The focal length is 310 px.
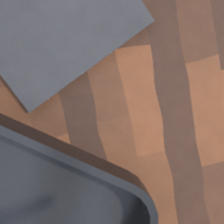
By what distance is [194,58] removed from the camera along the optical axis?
0.232m

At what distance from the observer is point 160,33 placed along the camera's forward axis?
22.8 cm

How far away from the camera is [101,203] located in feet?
0.770

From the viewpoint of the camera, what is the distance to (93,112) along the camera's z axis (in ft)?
0.754

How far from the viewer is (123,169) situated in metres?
0.230

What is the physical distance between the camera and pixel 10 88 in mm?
215
